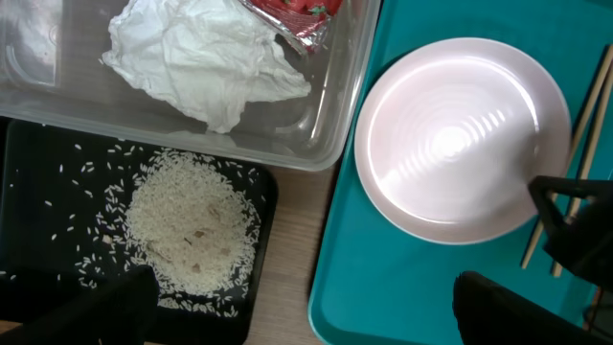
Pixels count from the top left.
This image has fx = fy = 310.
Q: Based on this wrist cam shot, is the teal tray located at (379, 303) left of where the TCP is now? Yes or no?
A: No.
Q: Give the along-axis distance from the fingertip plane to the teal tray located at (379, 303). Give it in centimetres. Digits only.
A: 17.1
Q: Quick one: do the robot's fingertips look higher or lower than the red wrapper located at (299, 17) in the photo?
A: Lower.
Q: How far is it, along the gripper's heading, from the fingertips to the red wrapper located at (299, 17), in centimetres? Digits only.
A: 21.5
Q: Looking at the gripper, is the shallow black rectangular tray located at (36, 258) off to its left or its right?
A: left
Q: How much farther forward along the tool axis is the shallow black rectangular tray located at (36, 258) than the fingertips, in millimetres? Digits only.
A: 168
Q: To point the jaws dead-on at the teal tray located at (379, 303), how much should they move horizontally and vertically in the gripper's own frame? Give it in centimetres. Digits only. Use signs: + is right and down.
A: 7.9, 20.4
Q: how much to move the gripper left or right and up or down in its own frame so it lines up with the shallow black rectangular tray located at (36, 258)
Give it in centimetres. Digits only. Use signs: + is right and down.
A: -27.1, 14.0
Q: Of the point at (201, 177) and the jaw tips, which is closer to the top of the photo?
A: The point at (201, 177).
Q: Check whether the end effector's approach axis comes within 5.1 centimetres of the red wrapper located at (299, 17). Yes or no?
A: No.
